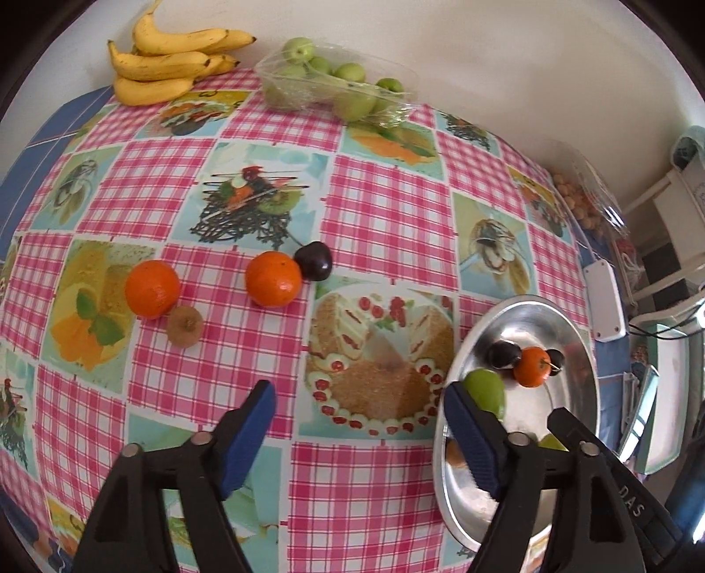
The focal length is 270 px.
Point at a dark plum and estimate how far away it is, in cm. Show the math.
Position in the image: (314, 261)
Opposite edges: (306, 244), (324, 280)
Span in the image = √((324 - 306)² + (280 - 244)²) = 40 px
True span ≈ 2.7 cm
Distance = focal length × true span / span in the image = 270 × 2.7 / 40 = 18.2 cm
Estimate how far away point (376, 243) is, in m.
0.211
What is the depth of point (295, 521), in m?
0.134
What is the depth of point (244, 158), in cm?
20.2
